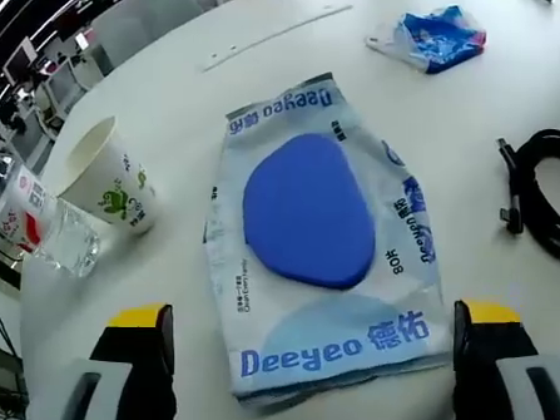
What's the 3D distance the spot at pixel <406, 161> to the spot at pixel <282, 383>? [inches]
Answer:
6.0 in
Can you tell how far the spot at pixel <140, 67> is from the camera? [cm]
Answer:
53.5 cm
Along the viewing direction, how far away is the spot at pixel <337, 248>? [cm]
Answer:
13.7 cm
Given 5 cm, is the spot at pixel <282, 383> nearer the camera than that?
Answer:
no
